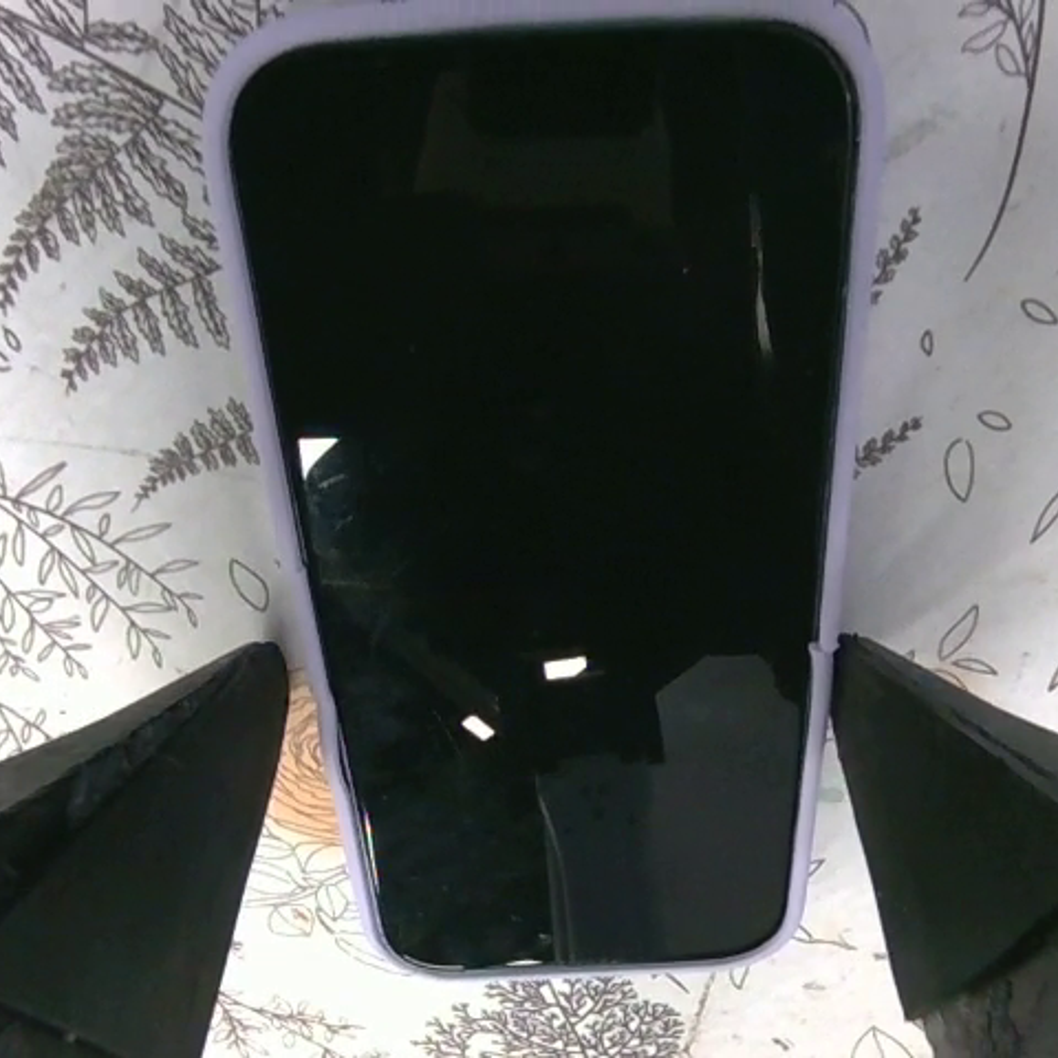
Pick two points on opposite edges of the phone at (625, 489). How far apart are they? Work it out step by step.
Actual size ≈ 7.9 cm
Edge pixels: (263, 489), (849, 489)
Size in the image = 849 − 263 = 586 px
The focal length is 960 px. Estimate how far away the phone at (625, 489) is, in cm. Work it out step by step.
Depth = focal length × actual size ÷ size in the image = 960 × 7.9 ÷ 586 = 12.9 cm
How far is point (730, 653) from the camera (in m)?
0.139
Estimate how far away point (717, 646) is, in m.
0.138
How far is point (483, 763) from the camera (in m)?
0.147
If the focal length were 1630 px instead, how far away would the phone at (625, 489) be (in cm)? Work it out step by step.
Depth = focal length × actual size ÷ size in the image = 1630 × 7.9 ÷ 586 = 22.0 cm
